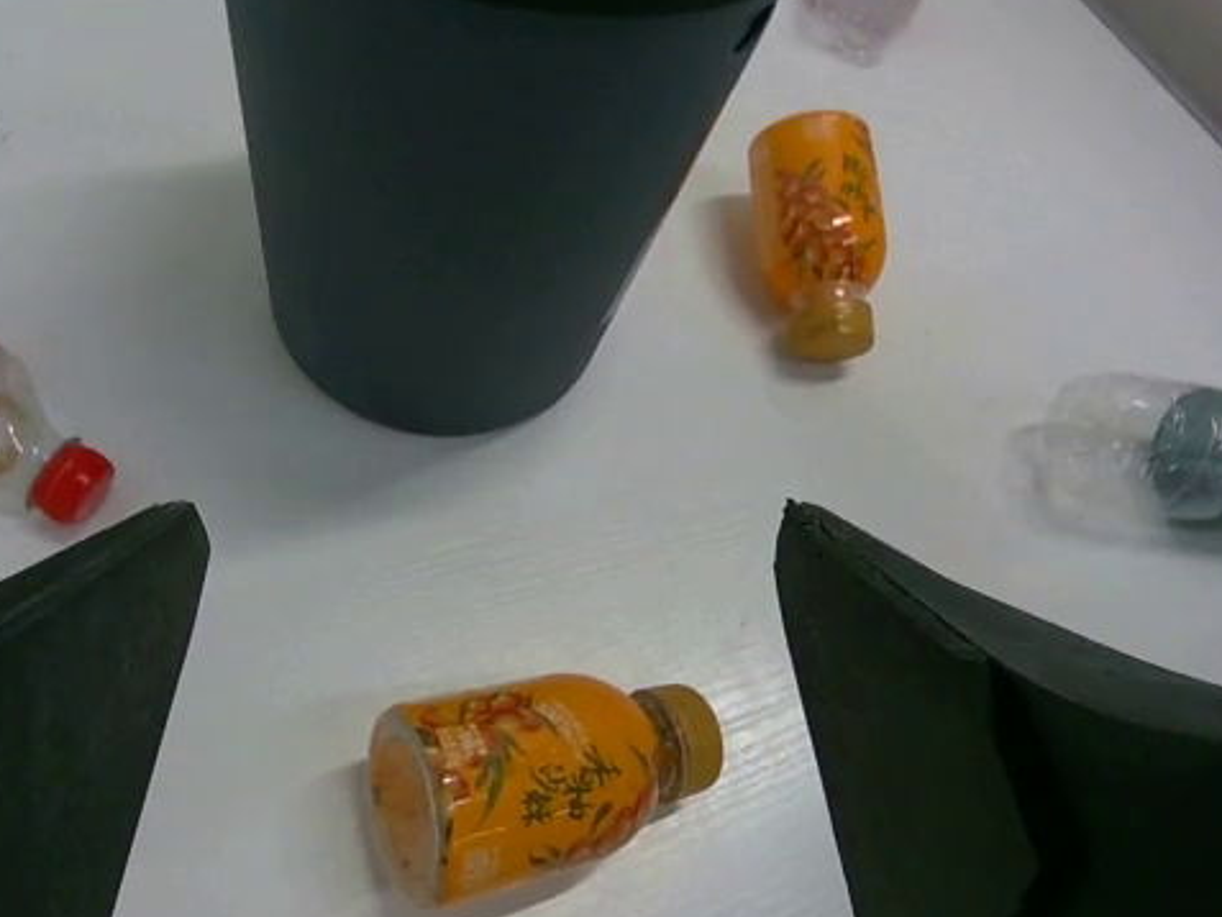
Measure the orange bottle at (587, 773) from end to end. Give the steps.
Physical span ~ 12.5 cm
Edge pixels: (371, 814), (724, 748)
Span in pixels = sqrt((724 - 371)**2 + (814 - 748)**2) = 359 px
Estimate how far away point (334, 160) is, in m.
0.308
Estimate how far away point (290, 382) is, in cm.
43.9
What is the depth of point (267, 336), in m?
0.449
